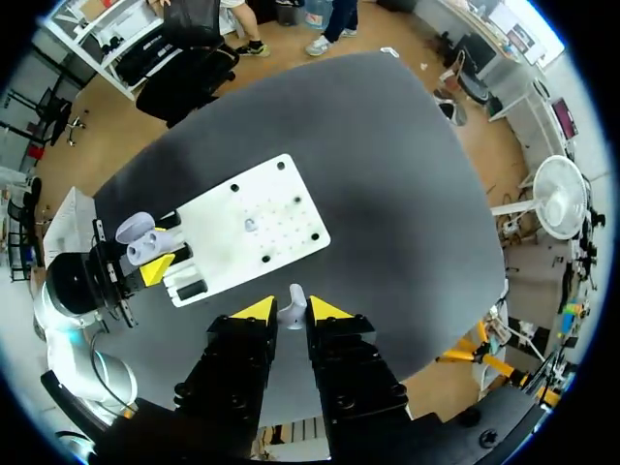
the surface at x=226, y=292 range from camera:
309 millimeters.
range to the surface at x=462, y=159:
320 millimeters.
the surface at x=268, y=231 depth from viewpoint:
309 millimeters.
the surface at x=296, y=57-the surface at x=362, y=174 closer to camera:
The surface at x=362, y=174.
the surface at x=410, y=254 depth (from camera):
309 millimeters.
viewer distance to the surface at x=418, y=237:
311 millimeters.
